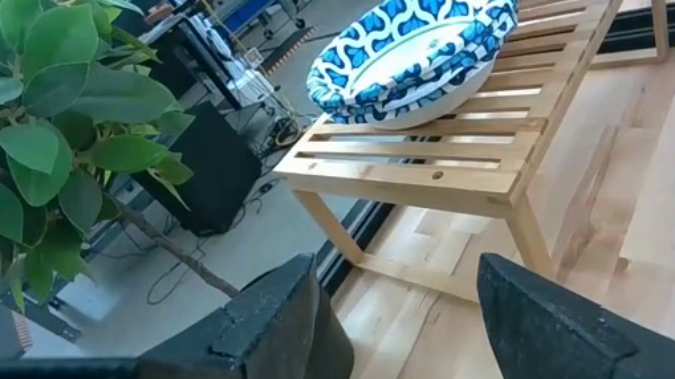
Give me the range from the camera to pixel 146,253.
~118.3in.
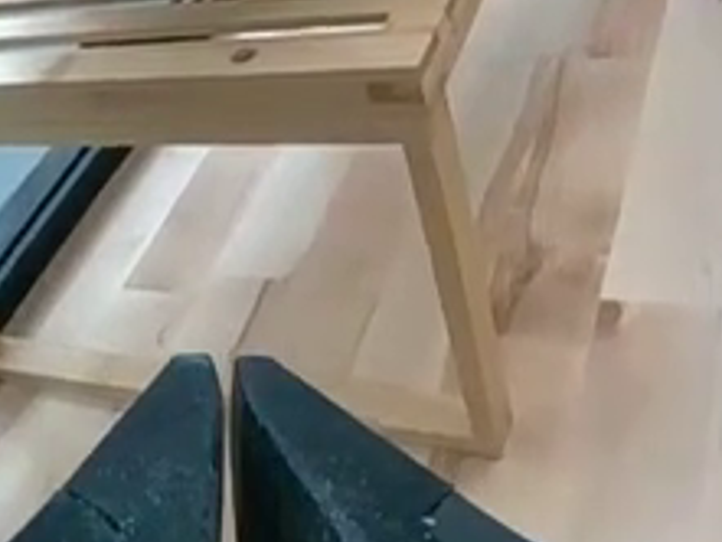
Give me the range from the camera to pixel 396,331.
~18.1in.
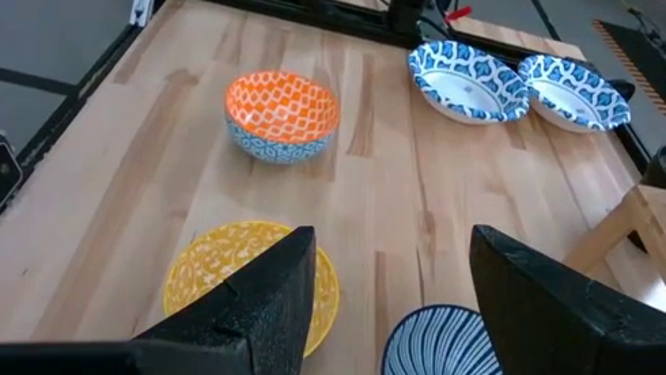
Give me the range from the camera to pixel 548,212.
~20.4in.
